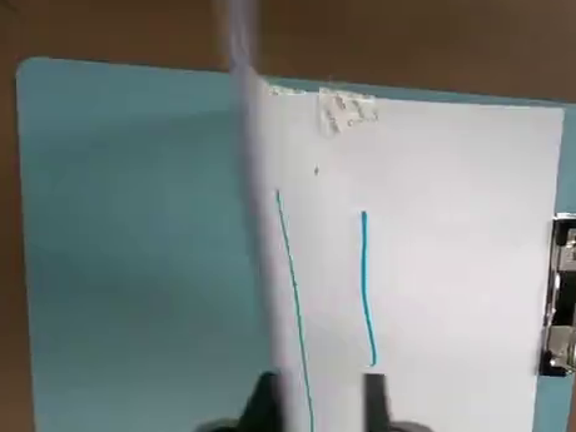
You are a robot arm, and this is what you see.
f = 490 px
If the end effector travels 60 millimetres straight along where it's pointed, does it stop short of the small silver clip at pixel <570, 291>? yes
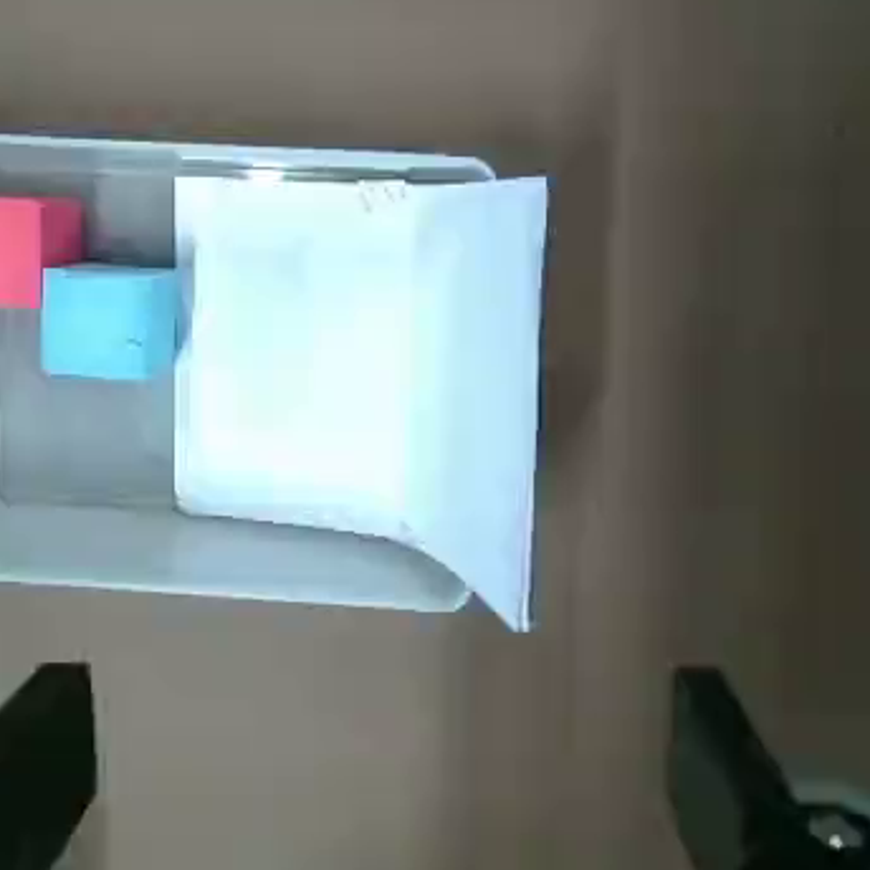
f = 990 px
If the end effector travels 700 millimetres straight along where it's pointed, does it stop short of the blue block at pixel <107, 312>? no
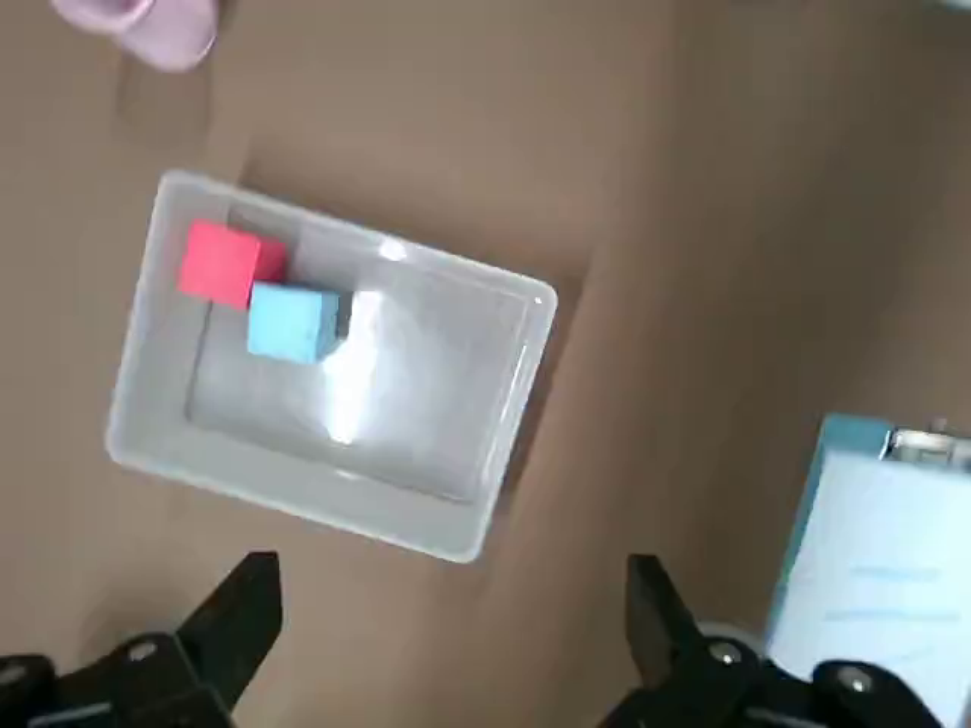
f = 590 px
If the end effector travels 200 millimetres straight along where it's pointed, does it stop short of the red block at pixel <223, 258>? yes
